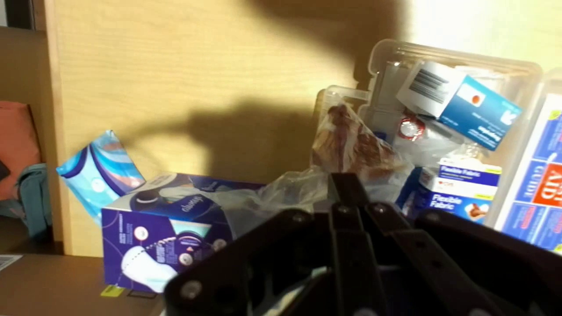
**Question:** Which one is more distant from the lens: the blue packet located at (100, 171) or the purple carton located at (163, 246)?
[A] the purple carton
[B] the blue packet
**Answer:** [B]

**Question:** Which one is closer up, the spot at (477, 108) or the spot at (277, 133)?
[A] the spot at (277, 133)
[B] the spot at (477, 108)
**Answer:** [B]

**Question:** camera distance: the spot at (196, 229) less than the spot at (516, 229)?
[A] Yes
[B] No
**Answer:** [A]

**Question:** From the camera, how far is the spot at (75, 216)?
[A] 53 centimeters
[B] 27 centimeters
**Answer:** [A]

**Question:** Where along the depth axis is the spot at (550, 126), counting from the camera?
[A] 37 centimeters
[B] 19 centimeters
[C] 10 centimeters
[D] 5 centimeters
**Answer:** [A]

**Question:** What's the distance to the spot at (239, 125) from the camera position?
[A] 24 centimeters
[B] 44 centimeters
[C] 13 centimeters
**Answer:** [B]

